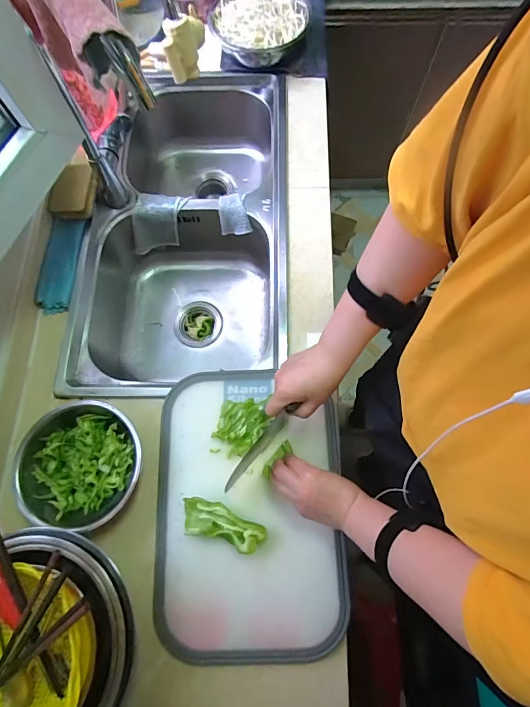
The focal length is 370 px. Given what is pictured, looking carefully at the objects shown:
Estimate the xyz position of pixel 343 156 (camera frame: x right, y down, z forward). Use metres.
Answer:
(0.304, -0.758, 1.442)

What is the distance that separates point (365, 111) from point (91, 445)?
1.327 metres

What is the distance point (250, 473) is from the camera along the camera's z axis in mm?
565

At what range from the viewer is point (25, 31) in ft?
1.358

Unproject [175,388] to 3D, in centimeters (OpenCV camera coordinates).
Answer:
(-14.8, 5.7, 61.3)

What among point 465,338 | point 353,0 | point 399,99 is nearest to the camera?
point 465,338

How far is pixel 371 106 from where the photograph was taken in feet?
4.074

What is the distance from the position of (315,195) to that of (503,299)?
0.570 m

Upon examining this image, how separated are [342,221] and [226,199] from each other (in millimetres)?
921

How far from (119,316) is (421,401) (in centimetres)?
66.5

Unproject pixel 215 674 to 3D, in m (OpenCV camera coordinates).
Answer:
(-0.069, 0.446, 0.520)

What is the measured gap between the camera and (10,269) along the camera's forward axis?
2.093 ft

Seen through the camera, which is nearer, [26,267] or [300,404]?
[300,404]

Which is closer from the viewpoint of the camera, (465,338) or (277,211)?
(465,338)

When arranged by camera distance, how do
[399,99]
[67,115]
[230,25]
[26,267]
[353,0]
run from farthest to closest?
[399,99], [353,0], [230,25], [26,267], [67,115]

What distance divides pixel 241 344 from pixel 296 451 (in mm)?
350

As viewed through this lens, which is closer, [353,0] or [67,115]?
[67,115]

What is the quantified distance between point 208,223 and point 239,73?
1.060 feet

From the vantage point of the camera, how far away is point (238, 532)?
52.8 centimetres

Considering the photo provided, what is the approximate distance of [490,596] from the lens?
29.4cm

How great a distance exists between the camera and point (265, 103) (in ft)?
2.744

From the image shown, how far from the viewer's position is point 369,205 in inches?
63.94

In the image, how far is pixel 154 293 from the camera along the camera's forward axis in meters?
0.867
